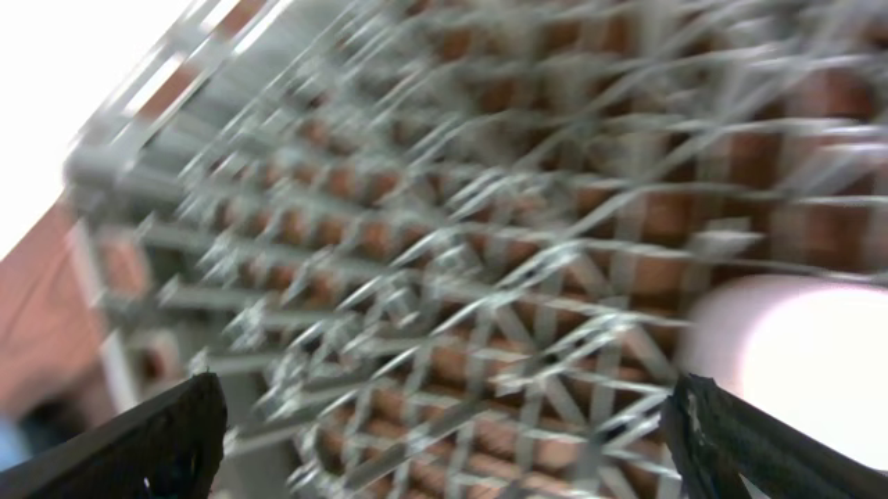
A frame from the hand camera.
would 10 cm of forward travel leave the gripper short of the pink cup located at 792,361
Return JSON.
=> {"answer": false}
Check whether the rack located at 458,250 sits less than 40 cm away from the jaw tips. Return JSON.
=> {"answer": true}
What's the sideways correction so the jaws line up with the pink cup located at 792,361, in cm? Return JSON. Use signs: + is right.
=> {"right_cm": 13.4}
